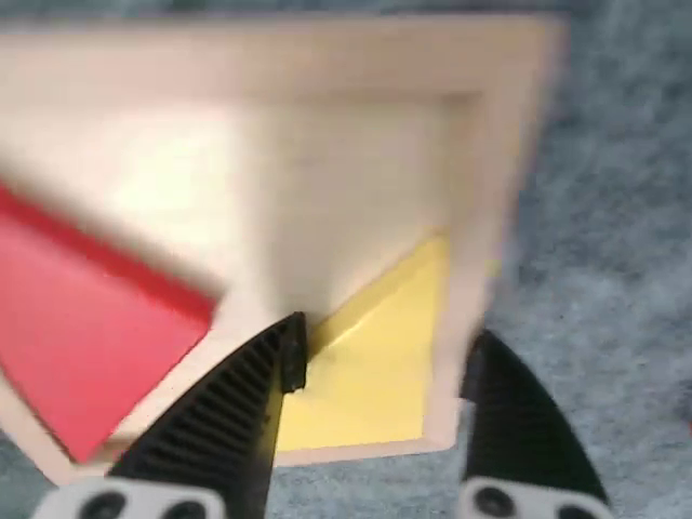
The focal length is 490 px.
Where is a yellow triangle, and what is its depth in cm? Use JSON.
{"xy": [378, 369], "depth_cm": 13.2}
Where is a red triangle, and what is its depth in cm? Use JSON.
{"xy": [88, 336], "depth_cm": 11.3}
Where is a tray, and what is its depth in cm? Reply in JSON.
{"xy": [325, 55], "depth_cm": 7.8}
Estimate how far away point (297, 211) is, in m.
0.10
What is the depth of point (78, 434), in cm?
13.9
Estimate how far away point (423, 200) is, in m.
0.10
